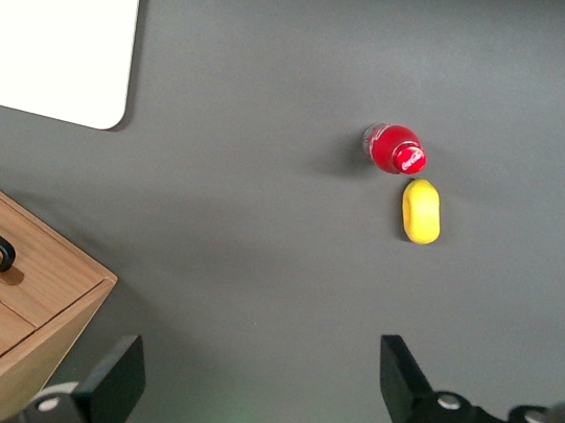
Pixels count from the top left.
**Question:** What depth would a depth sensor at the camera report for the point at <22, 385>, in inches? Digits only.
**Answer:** 20.0

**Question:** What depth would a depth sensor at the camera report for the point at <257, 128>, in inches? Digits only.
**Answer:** 21.1

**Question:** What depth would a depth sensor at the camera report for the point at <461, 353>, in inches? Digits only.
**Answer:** 23.6

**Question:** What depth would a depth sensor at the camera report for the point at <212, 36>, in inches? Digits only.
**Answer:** 20.0

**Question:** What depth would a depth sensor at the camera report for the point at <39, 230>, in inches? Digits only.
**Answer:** 22.4

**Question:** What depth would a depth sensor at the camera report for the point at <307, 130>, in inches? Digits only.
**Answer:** 20.9

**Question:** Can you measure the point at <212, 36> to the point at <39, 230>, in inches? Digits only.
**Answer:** 14.3

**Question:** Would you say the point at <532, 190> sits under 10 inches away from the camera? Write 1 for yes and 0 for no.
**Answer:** 0

